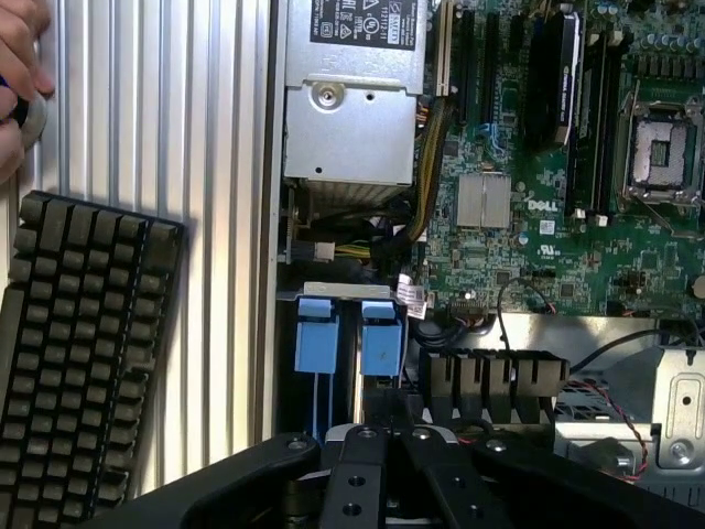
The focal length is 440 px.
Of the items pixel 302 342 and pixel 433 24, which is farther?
pixel 433 24

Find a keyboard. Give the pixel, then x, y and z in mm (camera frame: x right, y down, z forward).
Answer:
(76, 352), at (-218, 66, 341)

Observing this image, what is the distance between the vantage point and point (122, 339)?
1.155 ft

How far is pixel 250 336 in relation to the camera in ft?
1.246

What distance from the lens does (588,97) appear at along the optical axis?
13.78 inches

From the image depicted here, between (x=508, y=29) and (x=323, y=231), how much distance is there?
23.6 centimetres

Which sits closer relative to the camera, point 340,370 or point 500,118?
point 340,370

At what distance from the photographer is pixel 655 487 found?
12.03 inches

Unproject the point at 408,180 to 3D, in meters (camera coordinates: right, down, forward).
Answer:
(0.028, -0.044, 0.213)

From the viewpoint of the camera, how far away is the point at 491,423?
29.2 centimetres

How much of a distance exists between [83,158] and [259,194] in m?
0.151

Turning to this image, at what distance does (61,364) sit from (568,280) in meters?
0.430

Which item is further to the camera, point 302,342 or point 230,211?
point 230,211

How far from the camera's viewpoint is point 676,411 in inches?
11.88

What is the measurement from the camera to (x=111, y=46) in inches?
14.18

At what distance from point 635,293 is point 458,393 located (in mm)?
203

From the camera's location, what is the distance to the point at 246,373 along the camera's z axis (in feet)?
1.252

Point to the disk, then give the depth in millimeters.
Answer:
[381,344], 227 millimeters

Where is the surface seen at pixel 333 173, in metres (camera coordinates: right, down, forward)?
(-0.009, -0.047, 0.211)
